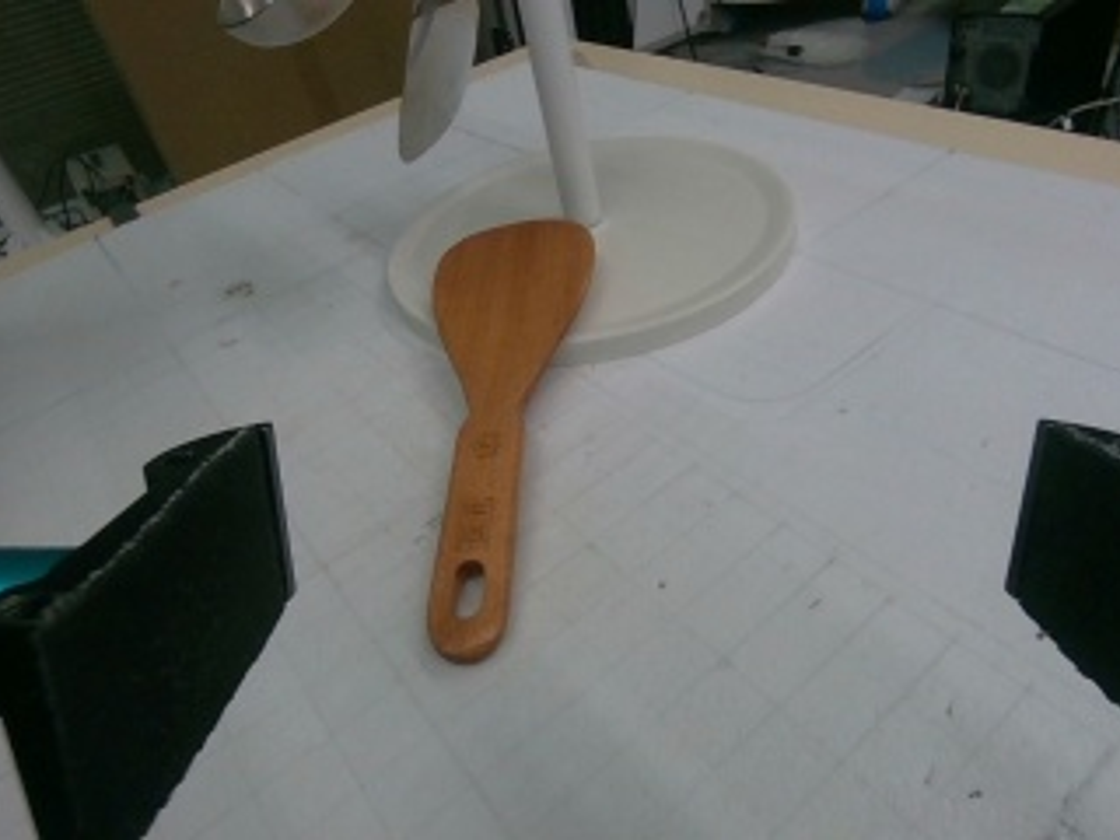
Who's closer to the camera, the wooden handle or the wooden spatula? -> the wooden handle
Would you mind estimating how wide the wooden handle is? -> 2.3 cm
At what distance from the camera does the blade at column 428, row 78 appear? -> 34.3 cm
